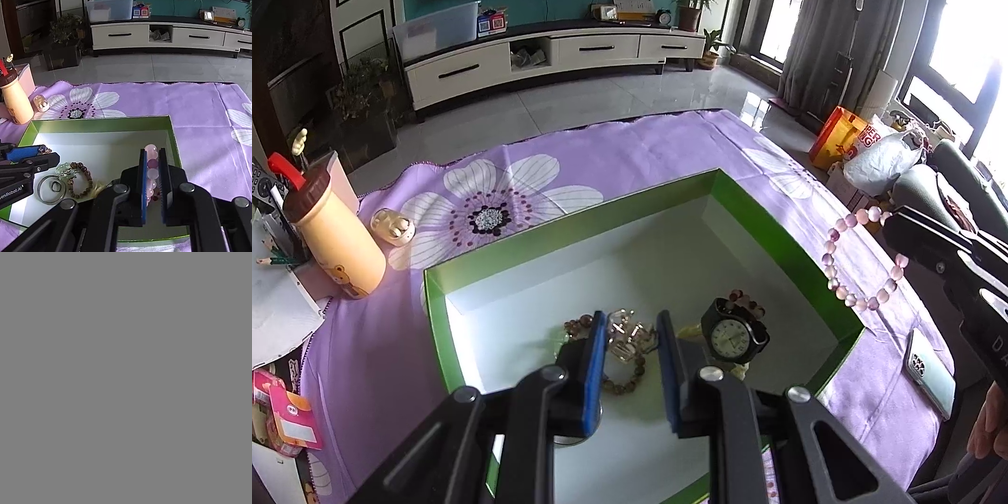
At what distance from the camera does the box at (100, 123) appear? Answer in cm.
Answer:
31.9 cm
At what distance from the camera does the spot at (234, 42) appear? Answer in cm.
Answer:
153.8 cm
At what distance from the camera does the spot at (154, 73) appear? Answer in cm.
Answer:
147.2 cm
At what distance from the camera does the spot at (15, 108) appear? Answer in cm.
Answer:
40.0 cm
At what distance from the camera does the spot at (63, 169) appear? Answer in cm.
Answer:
32.4 cm
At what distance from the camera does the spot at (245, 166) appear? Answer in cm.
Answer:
28.1 cm
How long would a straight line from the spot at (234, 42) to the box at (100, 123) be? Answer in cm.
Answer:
198.0 cm
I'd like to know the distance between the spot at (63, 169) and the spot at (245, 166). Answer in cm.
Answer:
35.8 cm
